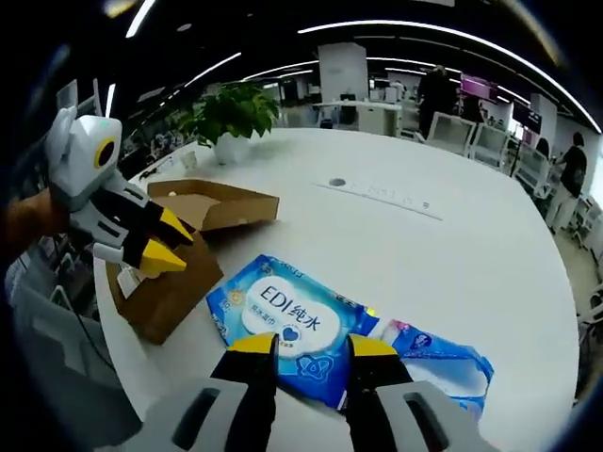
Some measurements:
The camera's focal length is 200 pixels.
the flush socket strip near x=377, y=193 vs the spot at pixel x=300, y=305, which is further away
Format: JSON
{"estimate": "flush socket strip near x=377, y=193"}
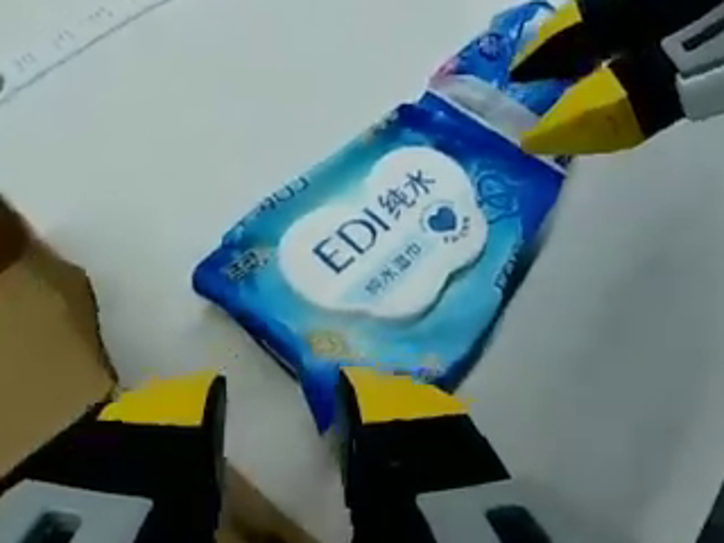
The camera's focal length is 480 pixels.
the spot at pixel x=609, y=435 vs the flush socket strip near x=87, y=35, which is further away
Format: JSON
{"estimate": "flush socket strip near x=87, y=35"}
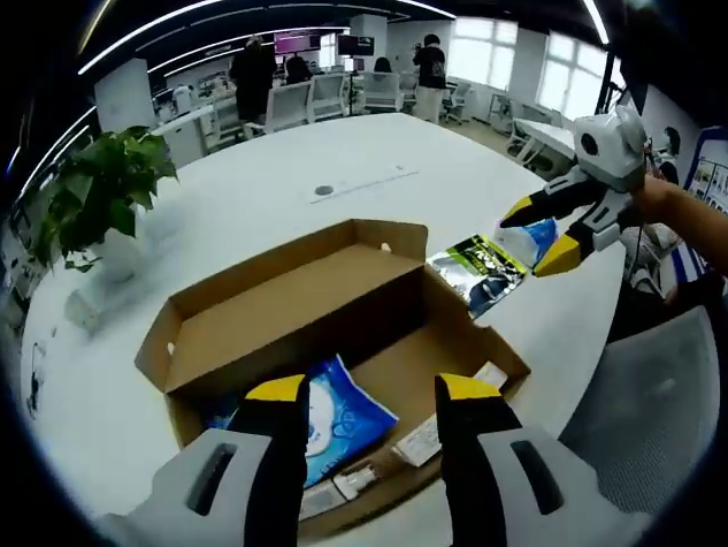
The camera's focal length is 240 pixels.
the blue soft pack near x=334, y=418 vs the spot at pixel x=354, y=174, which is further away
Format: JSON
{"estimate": "spot at pixel x=354, y=174"}
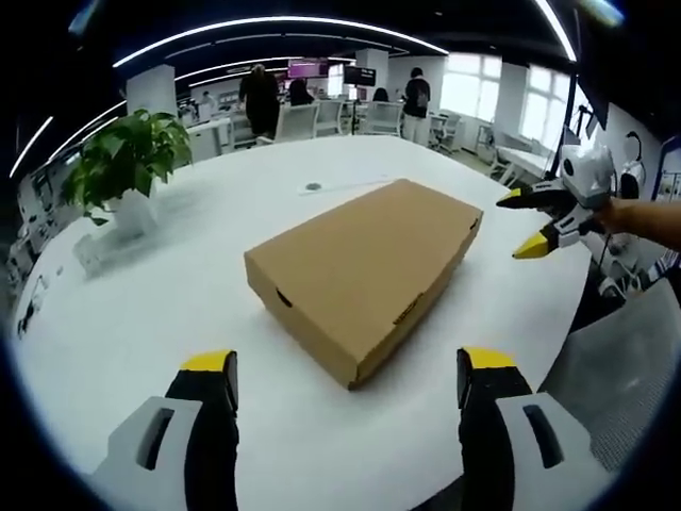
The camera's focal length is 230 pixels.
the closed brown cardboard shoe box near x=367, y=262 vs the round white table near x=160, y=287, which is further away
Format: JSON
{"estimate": "round white table"}
